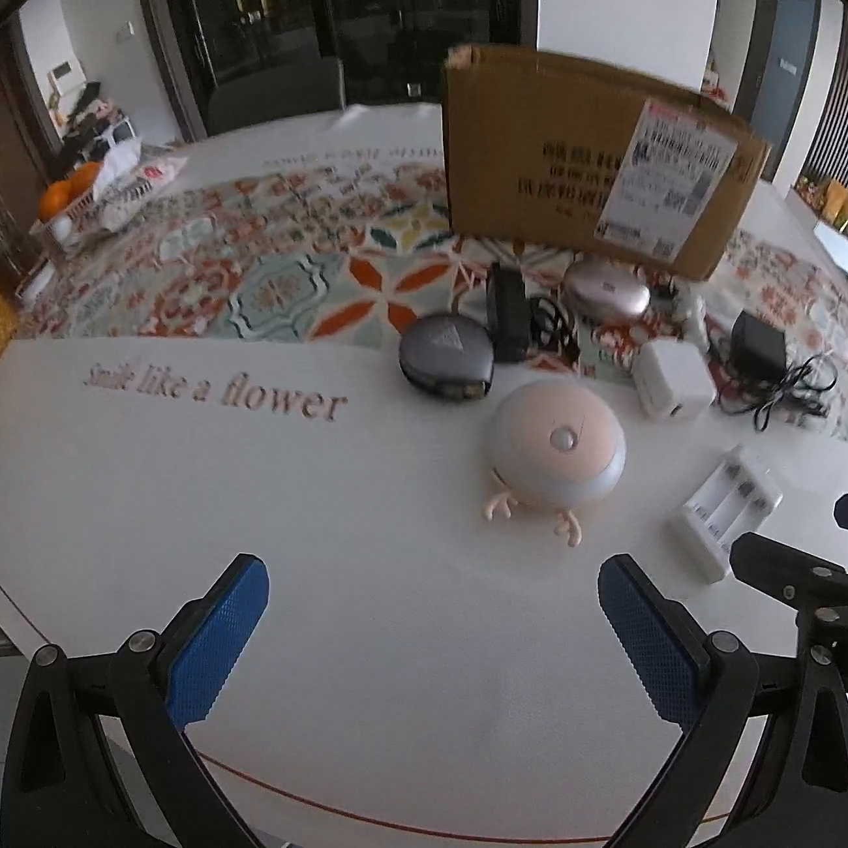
The grey round case is roughly 5 centimetres across.
The distance between the lens and the round pink night light is 18 centimetres.
Measured from the camera, the farther of the patterned runner and the grey round case is the patterned runner.
The distance of the grey round case at pixel (446,355) from the patterned runner at pixel (282,287) is about 17 centimetres.
The range from the camera to the cardboard box is 22 centimetres.
